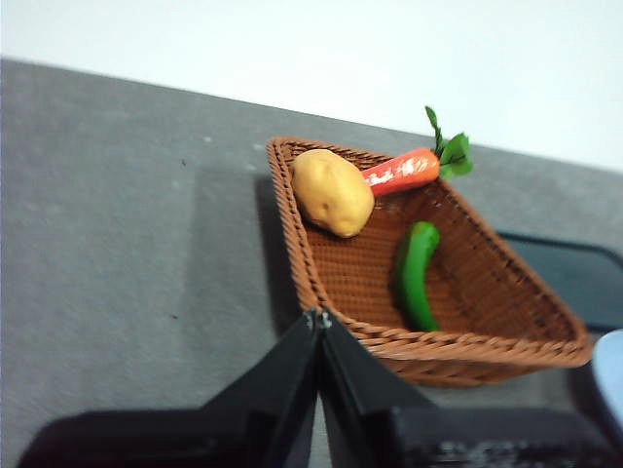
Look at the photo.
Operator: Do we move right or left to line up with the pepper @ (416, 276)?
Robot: right
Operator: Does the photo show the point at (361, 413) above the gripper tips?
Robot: no
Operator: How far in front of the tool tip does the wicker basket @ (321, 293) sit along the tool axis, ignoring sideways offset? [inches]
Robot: 4.0 in
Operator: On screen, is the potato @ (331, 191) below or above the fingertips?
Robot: above
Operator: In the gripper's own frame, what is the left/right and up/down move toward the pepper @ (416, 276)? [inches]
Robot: right 3.0 in / down 3.1 in
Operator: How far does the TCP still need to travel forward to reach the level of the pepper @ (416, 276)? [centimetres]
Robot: 19.6 cm
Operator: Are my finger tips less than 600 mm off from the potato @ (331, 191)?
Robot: yes
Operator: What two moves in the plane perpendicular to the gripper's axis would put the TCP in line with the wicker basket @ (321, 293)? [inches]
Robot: right 0.1 in / down 1.8 in
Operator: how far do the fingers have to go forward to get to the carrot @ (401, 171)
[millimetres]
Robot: 331 mm
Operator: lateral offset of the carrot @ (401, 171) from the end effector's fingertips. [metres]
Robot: right 0.085 m
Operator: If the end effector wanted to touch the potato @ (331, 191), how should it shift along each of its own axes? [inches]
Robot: right 0.4 in / down 1.0 in / forward 10.0 in
